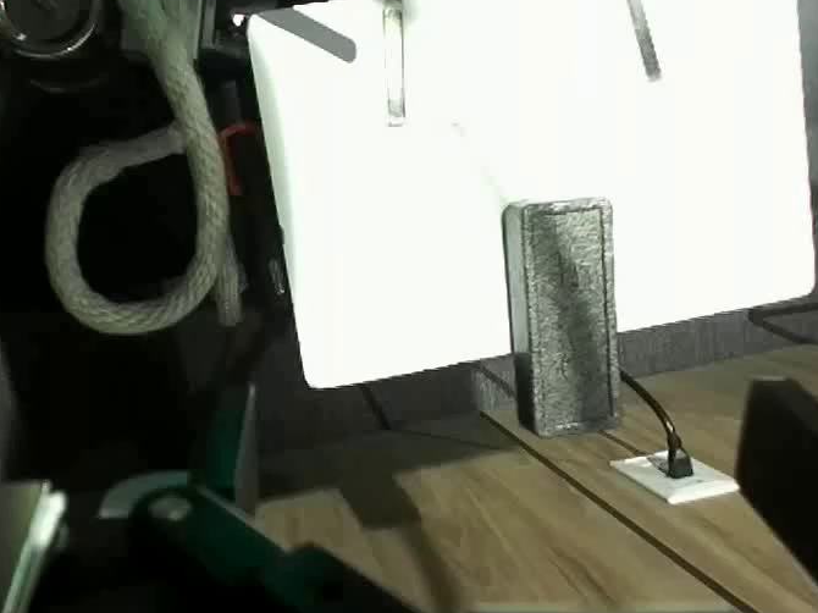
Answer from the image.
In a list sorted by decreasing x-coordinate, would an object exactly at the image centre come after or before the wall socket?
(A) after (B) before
(A) after
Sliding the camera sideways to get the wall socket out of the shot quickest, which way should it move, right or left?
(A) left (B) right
(A) left
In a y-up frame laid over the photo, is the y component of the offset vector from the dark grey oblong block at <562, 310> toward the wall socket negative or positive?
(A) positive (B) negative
(B) negative
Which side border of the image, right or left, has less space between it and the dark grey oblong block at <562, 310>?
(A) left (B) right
(B) right
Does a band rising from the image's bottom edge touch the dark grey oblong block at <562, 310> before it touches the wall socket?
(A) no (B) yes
(A) no
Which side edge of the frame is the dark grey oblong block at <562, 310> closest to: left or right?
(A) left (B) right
(B) right
